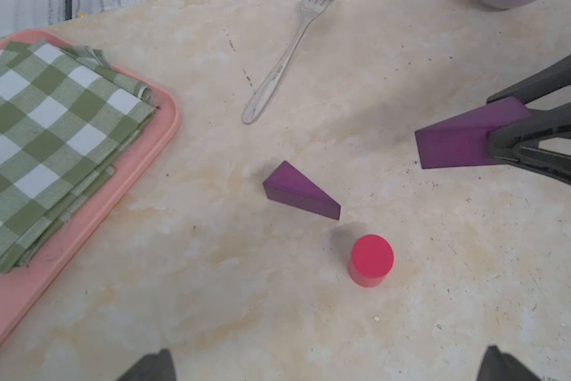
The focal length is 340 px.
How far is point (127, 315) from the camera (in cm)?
24.8
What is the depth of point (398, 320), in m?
0.248
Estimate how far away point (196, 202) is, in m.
0.287
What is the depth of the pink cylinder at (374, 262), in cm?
22.9
